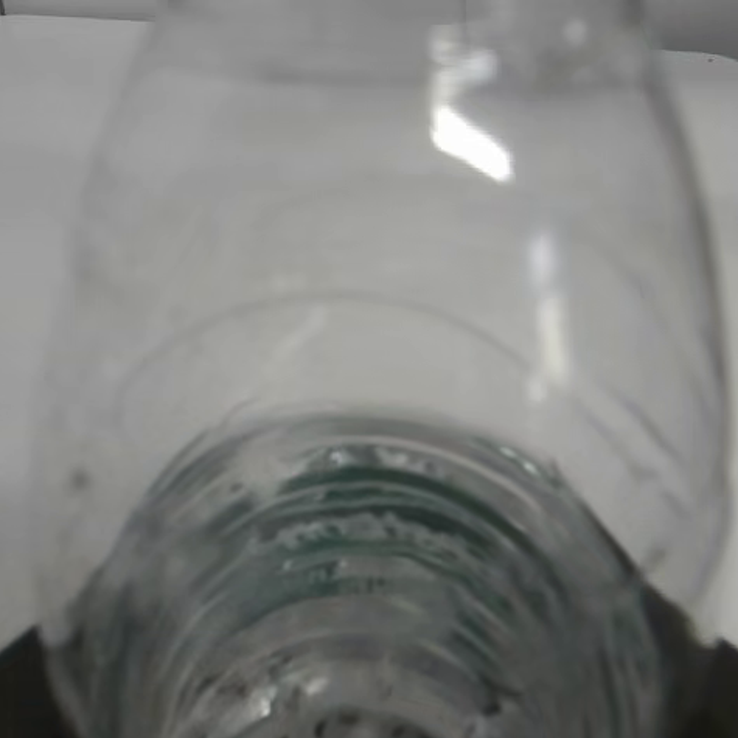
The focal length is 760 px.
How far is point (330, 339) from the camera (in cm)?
25.8
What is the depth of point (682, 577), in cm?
18.5
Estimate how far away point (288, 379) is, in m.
0.242
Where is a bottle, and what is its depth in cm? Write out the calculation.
Pixel: (370, 309)
Endpoints: (48, 372), (724, 372)
Size in pixels = 724 - 48 = 676 px
Actual size ~ 21.8 cm
Depth = focal length * actual size / size in pixels = 760 * 21.8 / 676 = 24.5 cm
